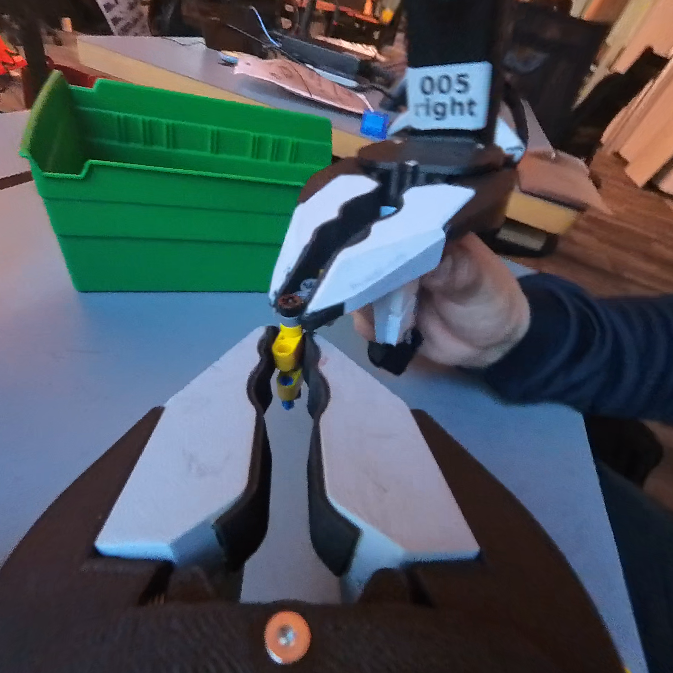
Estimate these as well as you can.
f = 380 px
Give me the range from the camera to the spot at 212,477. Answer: 7.2cm
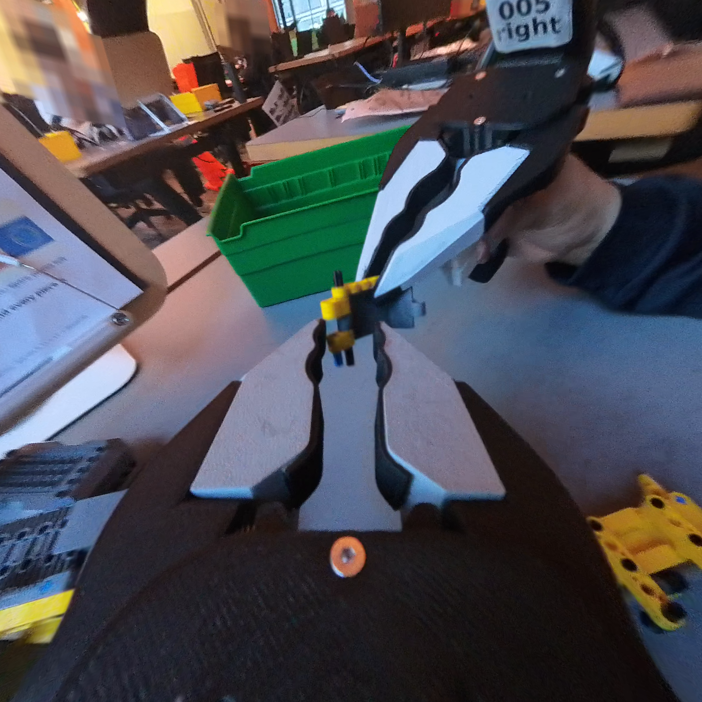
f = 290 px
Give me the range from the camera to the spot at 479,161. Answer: 15.0cm
